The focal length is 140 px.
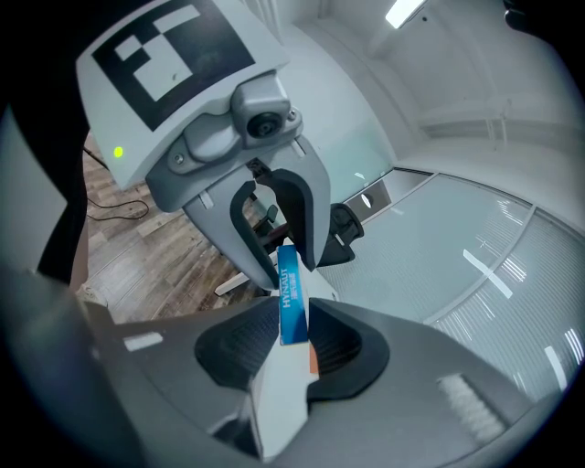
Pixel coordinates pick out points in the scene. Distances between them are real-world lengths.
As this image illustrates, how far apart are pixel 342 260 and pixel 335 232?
0.280 m

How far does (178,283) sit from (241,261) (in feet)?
3.467

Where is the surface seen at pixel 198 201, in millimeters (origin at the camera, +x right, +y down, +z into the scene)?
(-66, -22, 84)

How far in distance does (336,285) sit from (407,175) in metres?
1.958

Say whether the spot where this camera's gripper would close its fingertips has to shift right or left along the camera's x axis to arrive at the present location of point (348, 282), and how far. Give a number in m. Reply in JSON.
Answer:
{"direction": "right", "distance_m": 0.443}

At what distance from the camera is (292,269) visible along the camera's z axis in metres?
0.103

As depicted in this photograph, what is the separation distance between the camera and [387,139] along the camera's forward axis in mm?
1713

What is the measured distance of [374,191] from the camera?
2.115 m

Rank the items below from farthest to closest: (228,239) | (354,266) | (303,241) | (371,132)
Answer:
(371,132), (354,266), (303,241), (228,239)

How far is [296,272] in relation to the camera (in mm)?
100

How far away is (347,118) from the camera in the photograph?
1605mm

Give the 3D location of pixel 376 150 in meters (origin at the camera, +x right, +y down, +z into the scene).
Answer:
(1.308, -1.302, 1.808)

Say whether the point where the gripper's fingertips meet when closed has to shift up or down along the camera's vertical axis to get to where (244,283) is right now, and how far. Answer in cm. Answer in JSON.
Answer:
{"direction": "down", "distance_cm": 44.7}

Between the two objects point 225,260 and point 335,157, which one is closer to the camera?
point 225,260

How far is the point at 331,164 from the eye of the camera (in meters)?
1.939

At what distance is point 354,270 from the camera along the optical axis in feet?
3.508

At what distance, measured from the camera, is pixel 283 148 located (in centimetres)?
9.5

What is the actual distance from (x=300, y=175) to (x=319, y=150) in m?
2.131

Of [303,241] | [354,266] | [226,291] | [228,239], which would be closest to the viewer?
[228,239]

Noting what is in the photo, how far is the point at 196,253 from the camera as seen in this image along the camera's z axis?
101.0 cm

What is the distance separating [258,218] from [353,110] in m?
2.242

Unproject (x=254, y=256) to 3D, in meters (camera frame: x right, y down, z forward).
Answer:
(-0.031, 0.019, 0.107)

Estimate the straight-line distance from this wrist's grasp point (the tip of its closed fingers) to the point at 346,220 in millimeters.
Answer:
777

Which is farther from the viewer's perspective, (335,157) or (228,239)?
(335,157)

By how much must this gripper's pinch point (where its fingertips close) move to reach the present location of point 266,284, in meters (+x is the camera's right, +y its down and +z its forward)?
(-0.017, -0.007, 0.009)

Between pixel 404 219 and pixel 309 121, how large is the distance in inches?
69.74

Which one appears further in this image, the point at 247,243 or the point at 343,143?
the point at 343,143
